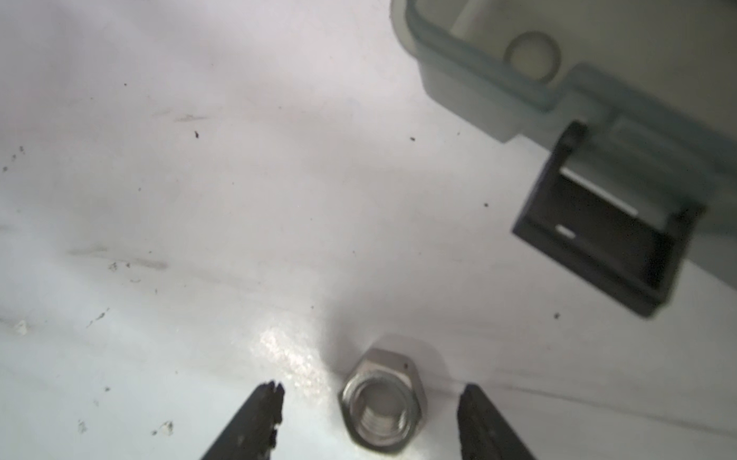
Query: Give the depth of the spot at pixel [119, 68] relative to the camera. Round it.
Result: The depth is 13 cm.
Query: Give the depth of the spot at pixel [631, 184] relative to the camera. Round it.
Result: The depth is 6 cm.
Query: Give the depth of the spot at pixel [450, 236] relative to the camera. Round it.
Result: The depth is 11 cm.
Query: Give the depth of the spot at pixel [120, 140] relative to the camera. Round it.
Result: The depth is 13 cm.
